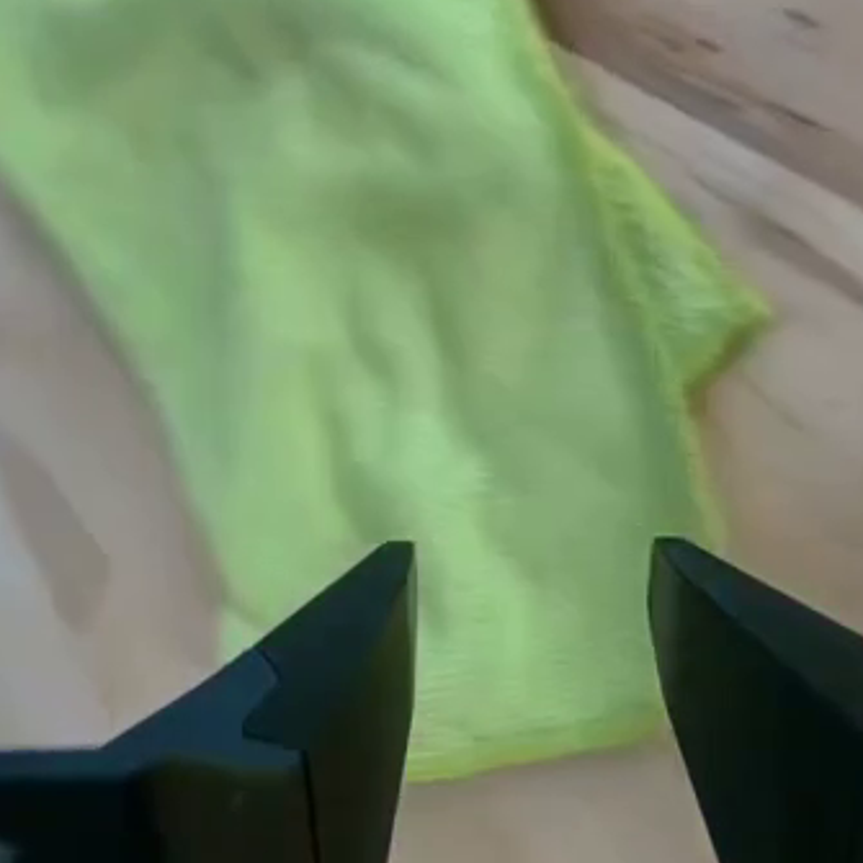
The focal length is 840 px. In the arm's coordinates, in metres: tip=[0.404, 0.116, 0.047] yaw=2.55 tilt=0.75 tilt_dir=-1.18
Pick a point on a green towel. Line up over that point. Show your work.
Green towel: at (423, 305)
Spot straight below the gripper: (698, 544)
Gap right in the picture ~ -0.061 m
Gap up in the picture ~ 0.049 m
Picture right, in the arm's axes = (cos(yaw), sin(yaw)) = (cos(2.55), sin(2.55)) = (-0.830, 0.558)
Picture up, in the arm's axes = (-sin(yaw), cos(yaw)) = (-0.558, -0.830)
Move = gap right * picture right + gap up * picture up = -0.061 * (-0.830, 0.558) + 0.049 * (-0.558, -0.830) = (0.023, -0.075) m
New position = tip + move = (0.404, 0.116) + (0.023, -0.075) = (0.427, 0.041) m
Length of the move = sqrt(0.023**2 + (-0.075)**2) = 0.078 m
Lined up to begin with (within 0.02 m)? 0.078 >= 0.02, so no
